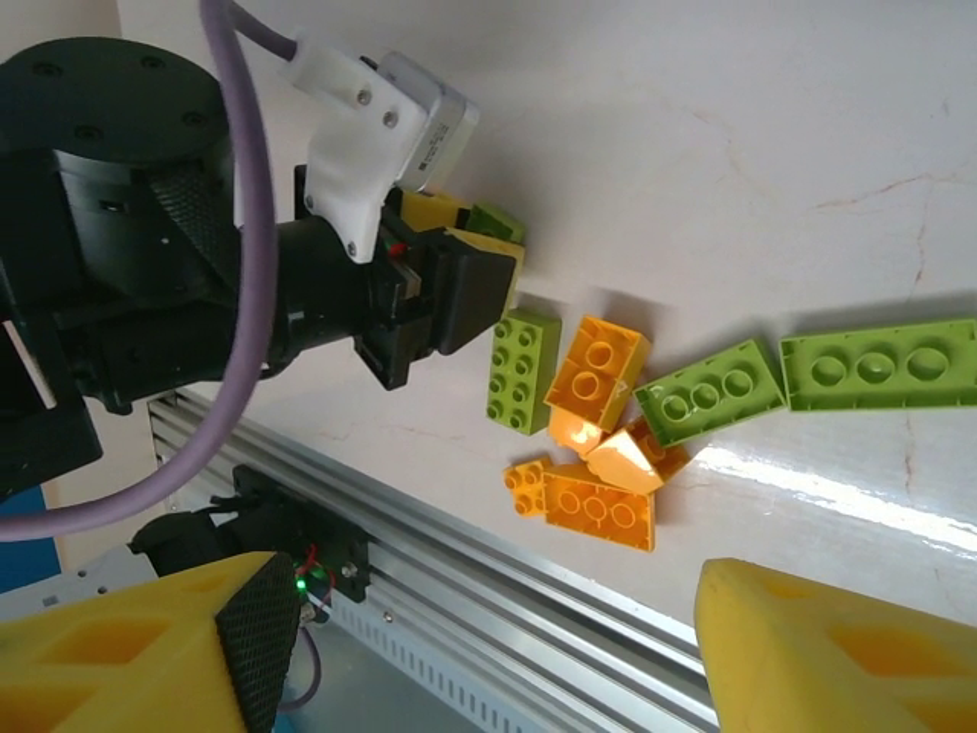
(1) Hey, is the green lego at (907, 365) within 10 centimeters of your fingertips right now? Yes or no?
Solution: no
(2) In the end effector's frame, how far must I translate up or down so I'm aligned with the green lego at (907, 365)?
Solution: down 2.5 centimeters
